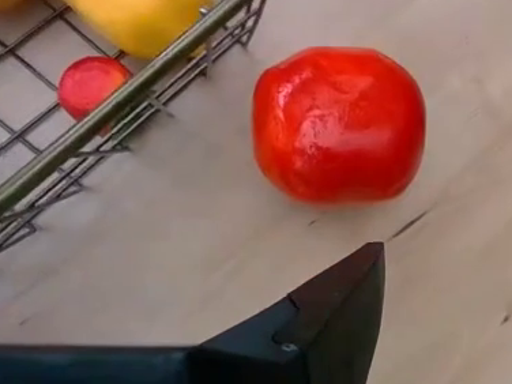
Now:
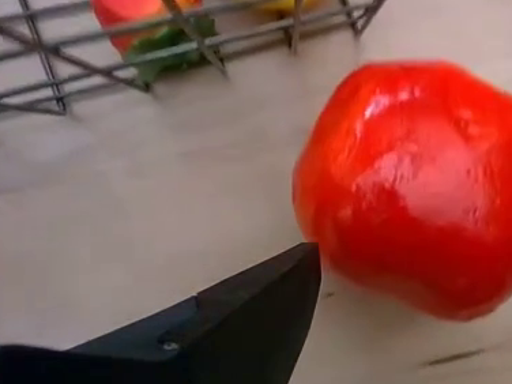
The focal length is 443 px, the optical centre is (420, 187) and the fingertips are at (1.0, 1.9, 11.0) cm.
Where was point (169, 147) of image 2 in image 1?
[161, 179]
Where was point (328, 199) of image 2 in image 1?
[284, 162]
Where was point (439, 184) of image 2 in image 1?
[342, 126]
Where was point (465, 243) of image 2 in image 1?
[371, 152]
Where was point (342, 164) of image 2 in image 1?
[282, 138]
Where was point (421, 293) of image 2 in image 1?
[364, 191]
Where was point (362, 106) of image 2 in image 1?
[276, 99]
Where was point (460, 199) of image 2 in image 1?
[357, 129]
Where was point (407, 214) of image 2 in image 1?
[331, 150]
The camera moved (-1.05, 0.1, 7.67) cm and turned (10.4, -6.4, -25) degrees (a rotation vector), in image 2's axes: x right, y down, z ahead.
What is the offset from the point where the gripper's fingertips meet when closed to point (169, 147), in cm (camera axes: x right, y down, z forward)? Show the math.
Same point in image 1: (161, 179)
Lens distortion: small
With the camera's turn undone = (161, 179) rotated by (-10.4, 6.4, 25) degrees = (233, 163)
Shift in x = 233 - 169 = 64 px
Pixels from centre = 233 - 420 = -187 px
Depth = (focal length * move right - pixels from centre * move ahead) / shift = (443 * (-1.05) - (-187) * 7.67) / 64 = (-465.15 - (-1434.29)) / 64 = 969.14 / 64 = 15.1 cm
Right of the camera = (x - centre x) * depth / focal length = (169 - 420) * 15.1 / 443 = -8.6 cm
Down from the camera = (y - centre y) * depth / focal length = (147 - 187) * 15.1 / 443 = -1.4 cm
Offset = (right, down, depth) - fingertips = (-8.6, -1.4, 15.1) - (1.0, 1.9, 11.0) = (-9.6, -3.3, 4.1) cm
Would the fingertips close on that exact spot? no
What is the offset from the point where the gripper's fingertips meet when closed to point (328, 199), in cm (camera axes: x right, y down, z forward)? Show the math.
Same point in image 1: (284, 162)
Lens distortion: small
With the camera's turn undone = (284, 162) rotated by (-10.4, 6.4, 25) degrees = (341, 197)
Shift in x = 341 - 328 = 13 px
Pixels from centre = 341 - 420 = -79 px
Depth = (focal length * move right - pixels from centre * move ahead) / shift = (443 * (-1.05) - (-79) * 7.67) / 13 = (-465.15 - (-605.93)) / 13 = 140.78 / 13 = 10.8 cm
Right of the camera = (x - centre x) * depth / focal length = (328 - 420) * 10.8 / 443 = -2.2 cm
Down from the camera = (y - centre y) * depth / focal length = (199 - 187) * 10.8 / 443 = 0.3 cm
Offset = (right, down, depth) - fingertips = (-2.2, 0.3, 10.8) - (1.0, 1.9, 11.0) = (-3.2, -1.6, -0.2) cm
Would the fingertips close on that exact spot? maybe
